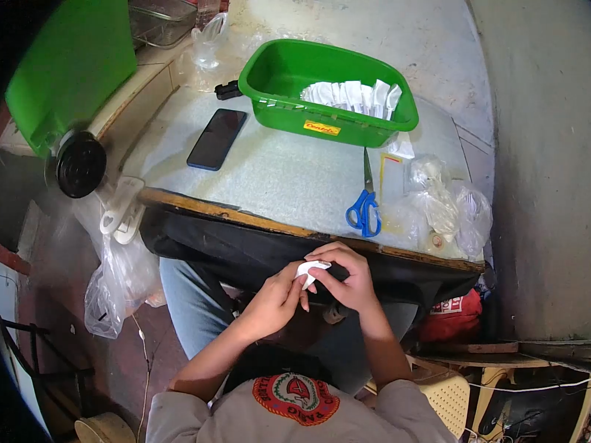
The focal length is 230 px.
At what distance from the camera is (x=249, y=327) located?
0.975ft

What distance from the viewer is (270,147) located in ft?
1.53

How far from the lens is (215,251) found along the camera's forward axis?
50.8 cm

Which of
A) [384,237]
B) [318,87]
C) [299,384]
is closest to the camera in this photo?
[299,384]

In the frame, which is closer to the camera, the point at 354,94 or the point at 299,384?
the point at 299,384

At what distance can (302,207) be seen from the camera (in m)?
0.42

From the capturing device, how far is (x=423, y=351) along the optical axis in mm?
909

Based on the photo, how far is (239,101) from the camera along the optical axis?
0.52 m

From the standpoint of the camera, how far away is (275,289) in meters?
0.31

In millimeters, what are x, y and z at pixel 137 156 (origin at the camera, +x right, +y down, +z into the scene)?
(-376, -150, 419)

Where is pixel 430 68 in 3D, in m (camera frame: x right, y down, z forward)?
(0.423, -0.521, 0.522)

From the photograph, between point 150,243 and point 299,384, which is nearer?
point 299,384

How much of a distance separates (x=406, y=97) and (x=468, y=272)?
0.45 m

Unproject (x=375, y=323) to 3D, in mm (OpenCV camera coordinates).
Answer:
(130, 172, 336)

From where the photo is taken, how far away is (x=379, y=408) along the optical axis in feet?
0.94

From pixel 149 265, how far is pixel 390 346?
597mm

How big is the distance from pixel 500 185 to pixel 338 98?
880 millimetres

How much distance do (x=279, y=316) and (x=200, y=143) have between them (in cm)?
45.1

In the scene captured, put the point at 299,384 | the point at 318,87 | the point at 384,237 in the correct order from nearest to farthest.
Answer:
the point at 299,384 < the point at 384,237 < the point at 318,87

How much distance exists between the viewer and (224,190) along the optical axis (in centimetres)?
41.7

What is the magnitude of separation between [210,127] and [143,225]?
1.036 ft

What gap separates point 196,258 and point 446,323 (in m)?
1.21
